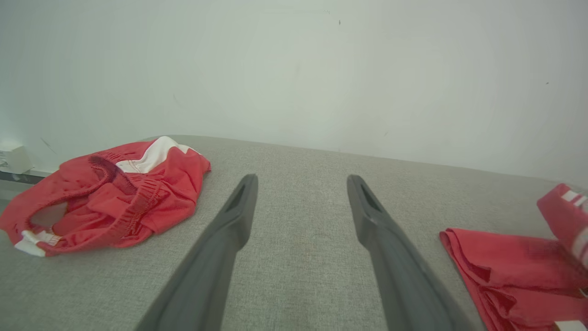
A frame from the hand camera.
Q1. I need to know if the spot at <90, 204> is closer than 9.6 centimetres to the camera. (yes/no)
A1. no

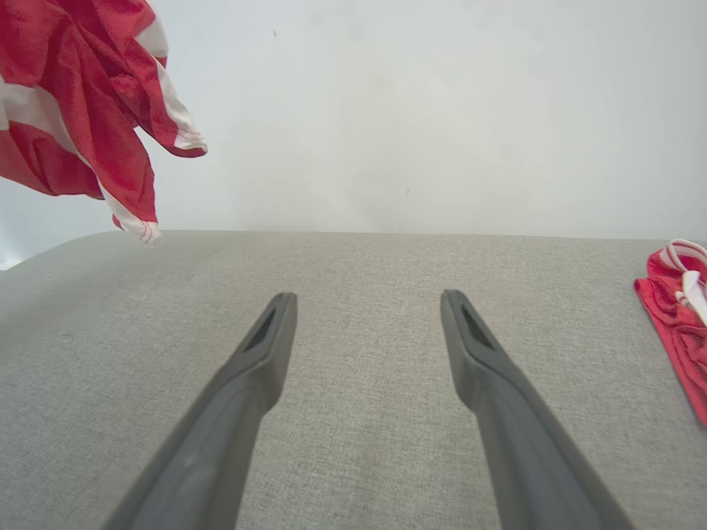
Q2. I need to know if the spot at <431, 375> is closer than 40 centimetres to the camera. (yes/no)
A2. yes

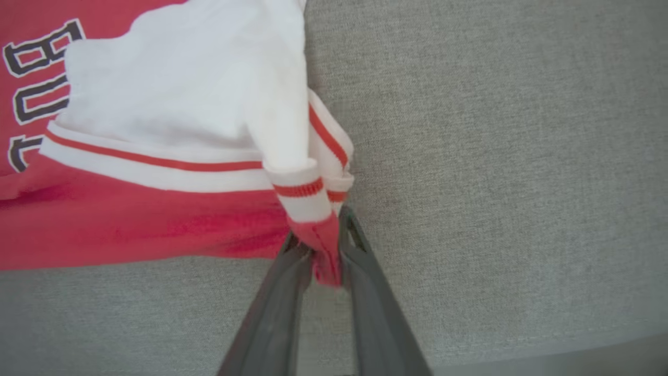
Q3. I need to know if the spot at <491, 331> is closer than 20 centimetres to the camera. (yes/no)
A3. yes

